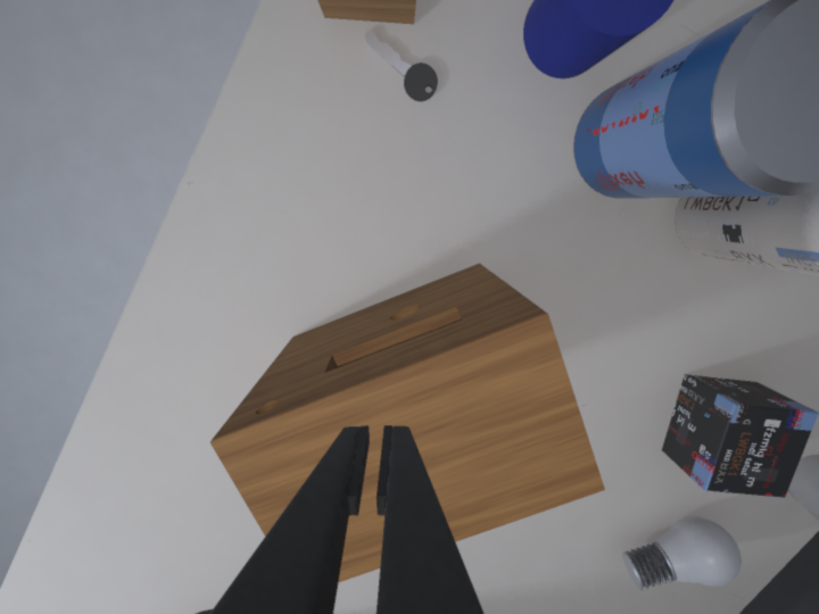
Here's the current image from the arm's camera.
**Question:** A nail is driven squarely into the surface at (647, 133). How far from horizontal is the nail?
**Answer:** Around 0°

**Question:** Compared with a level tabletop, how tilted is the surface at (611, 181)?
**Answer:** Around 90°

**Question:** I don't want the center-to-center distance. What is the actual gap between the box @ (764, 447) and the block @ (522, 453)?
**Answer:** Around 4.7 inches

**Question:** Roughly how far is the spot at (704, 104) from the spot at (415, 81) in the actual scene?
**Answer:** Around 5.9 inches

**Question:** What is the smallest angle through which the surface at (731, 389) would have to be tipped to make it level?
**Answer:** Around 90°

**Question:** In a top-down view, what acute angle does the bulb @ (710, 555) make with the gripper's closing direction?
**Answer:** Around 18°

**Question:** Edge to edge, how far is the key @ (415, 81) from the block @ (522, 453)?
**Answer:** Around 4.0 inches

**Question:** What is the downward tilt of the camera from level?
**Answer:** Around 76°

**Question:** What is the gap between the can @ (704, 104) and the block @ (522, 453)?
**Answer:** Around 3.1 inches

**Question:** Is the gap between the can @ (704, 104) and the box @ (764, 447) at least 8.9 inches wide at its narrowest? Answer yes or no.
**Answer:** No

